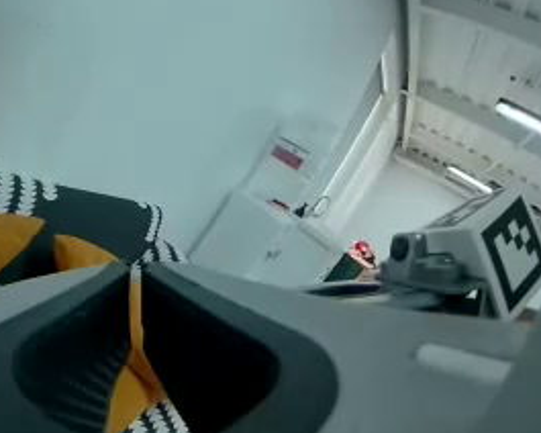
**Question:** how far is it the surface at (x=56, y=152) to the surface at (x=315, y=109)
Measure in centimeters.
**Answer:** ~161.6 cm

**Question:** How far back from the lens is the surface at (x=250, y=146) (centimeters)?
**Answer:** ~149.2 cm

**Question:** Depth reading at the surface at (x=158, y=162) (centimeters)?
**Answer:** ~102.0 cm

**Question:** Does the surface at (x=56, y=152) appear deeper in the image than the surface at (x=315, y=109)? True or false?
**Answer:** False

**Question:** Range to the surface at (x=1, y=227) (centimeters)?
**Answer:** ~37.7 cm

